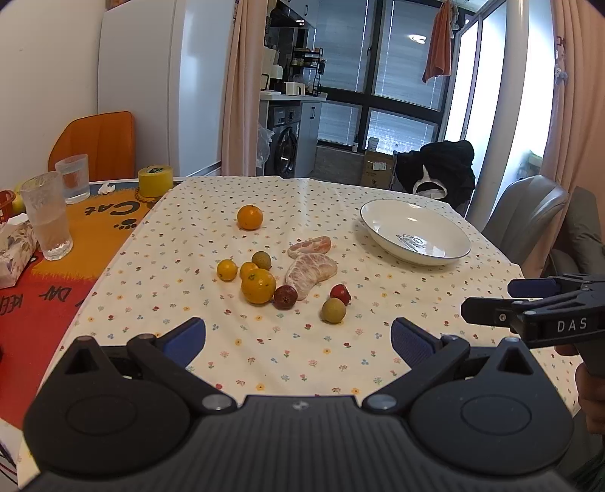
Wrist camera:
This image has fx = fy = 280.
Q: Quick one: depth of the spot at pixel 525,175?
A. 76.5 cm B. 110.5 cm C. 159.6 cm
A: B
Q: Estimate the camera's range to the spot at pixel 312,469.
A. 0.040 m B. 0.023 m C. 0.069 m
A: A
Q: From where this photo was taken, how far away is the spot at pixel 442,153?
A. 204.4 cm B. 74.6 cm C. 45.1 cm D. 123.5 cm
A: D
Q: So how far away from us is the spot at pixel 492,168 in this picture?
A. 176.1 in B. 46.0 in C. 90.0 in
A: B
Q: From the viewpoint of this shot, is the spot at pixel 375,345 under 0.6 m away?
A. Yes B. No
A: A
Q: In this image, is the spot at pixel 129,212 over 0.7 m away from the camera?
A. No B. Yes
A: A
